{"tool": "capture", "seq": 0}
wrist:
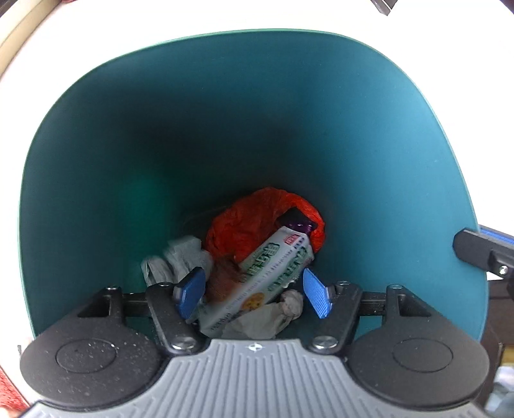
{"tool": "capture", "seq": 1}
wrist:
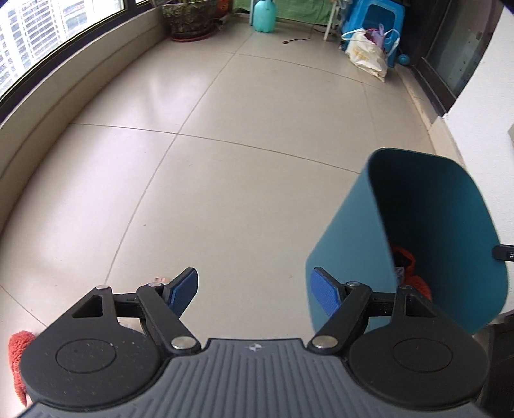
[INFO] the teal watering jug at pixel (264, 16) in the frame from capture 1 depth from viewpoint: 966 mm
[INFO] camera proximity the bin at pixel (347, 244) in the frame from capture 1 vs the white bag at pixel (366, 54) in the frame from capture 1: the bin
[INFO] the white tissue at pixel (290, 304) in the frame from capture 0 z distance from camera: 284 mm
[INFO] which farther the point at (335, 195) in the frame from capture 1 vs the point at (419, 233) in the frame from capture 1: the point at (335, 195) in the frame from capture 1
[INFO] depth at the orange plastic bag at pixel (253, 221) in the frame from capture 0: 309 mm
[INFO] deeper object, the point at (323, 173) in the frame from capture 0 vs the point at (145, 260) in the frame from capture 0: the point at (323, 173) in the frame from capture 0
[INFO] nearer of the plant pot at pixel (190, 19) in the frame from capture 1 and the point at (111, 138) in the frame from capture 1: the point at (111, 138) in the frame from capture 1
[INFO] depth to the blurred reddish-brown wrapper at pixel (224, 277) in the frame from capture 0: 281 mm
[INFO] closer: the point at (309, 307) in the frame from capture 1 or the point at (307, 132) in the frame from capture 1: the point at (309, 307) in the frame from capture 1
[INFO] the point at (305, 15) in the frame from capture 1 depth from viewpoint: 1142 mm
